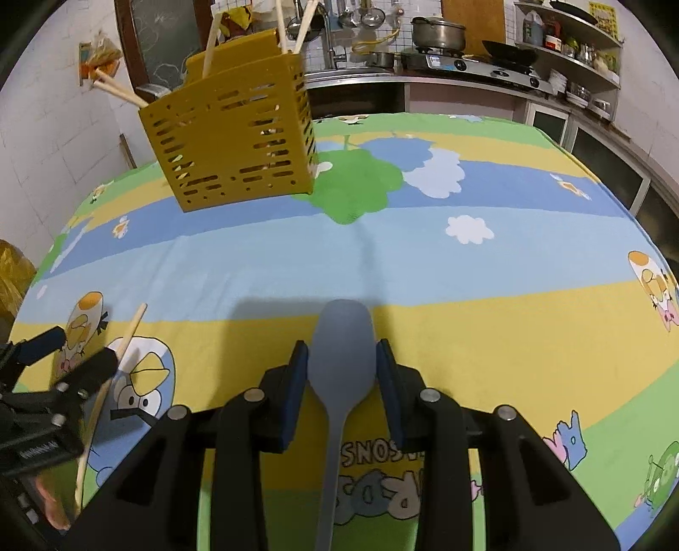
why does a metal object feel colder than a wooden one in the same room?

Metal conducts heat away from your skin faster than wood does, so it feels colder even at the same temperature.

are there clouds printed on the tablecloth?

Yes, there are white cloud shapes printed on it.

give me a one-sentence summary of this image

A wrist or gripper camera looks over a table with a colorful cartoon tablecloth, with a grey-blue spoon between the black gripper fingers, a yellow utensil basket, and a kitchen counter behind.

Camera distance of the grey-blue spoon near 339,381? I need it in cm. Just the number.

10.9

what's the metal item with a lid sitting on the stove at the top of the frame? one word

Pot

